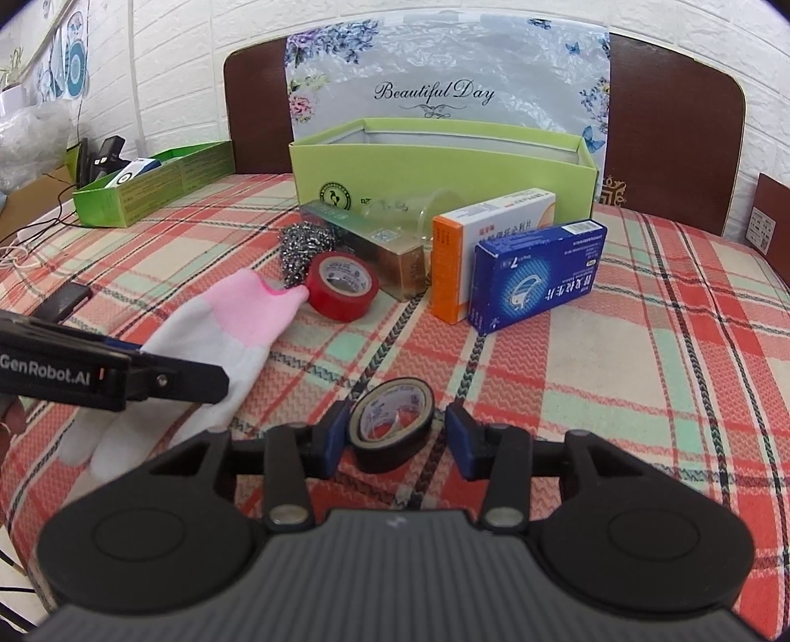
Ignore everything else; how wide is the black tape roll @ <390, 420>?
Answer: 3.1 centimeters
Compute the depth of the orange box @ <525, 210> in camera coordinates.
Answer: 22.6 centimeters
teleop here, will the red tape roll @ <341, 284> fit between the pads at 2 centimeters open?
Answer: No
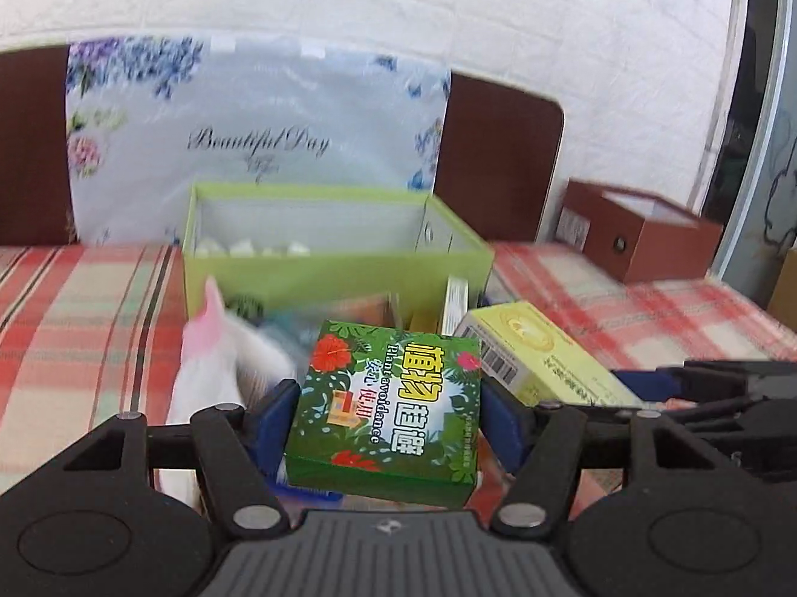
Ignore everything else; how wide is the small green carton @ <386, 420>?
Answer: 5.6 centimeters
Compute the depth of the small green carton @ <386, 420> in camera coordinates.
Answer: 13.2 centimeters
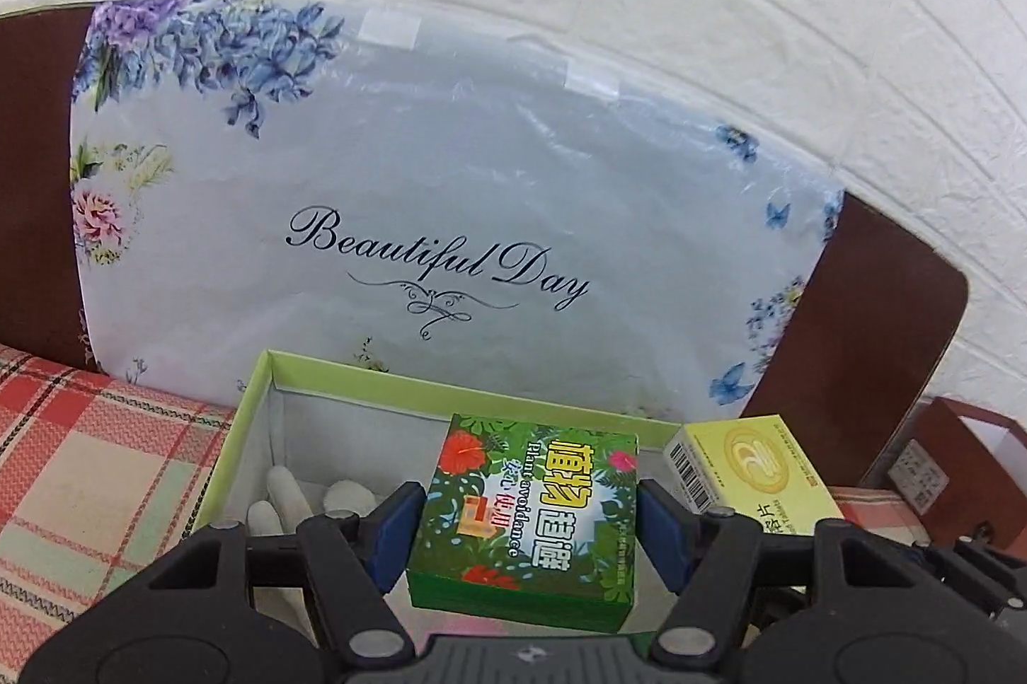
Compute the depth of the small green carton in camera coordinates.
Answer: 13.3 centimeters
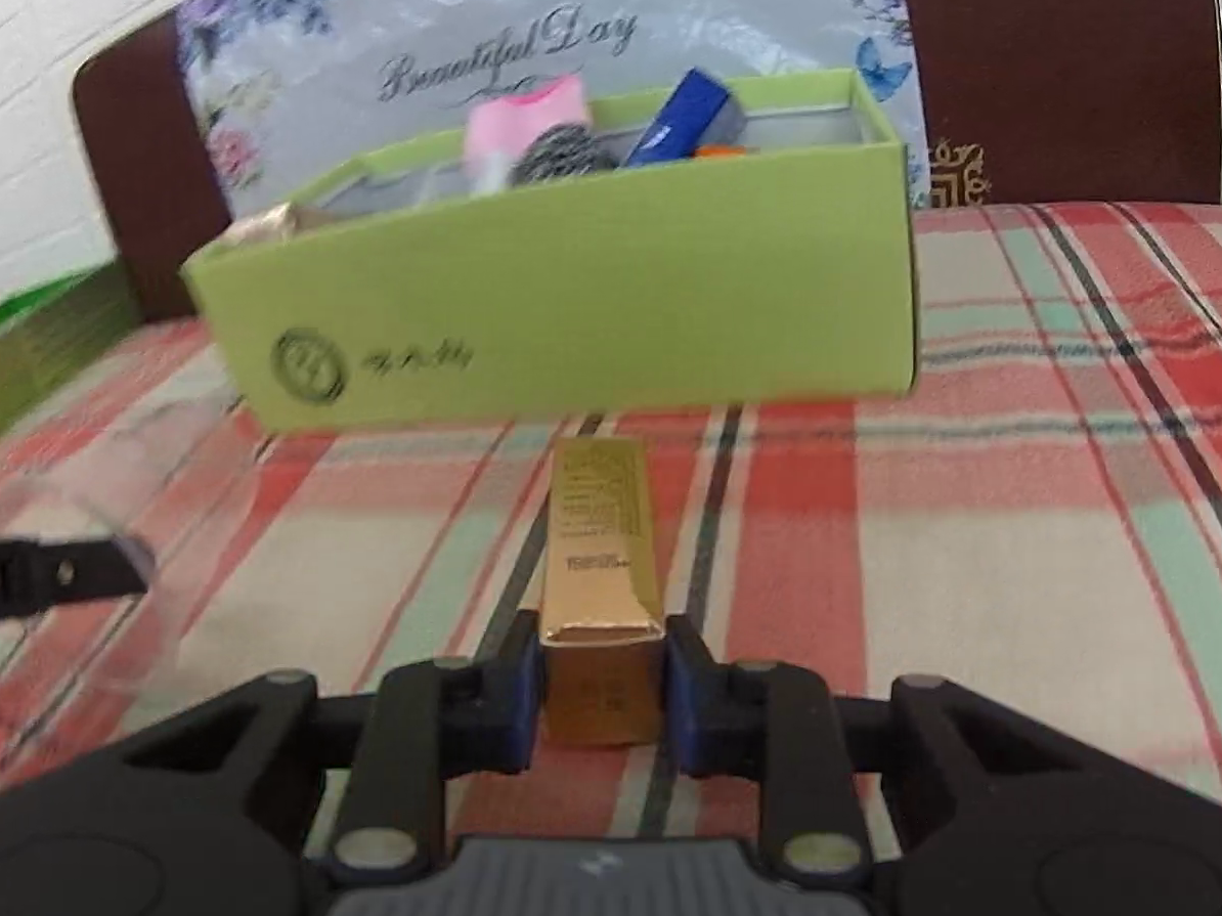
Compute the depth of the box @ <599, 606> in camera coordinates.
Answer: 13.0 centimeters
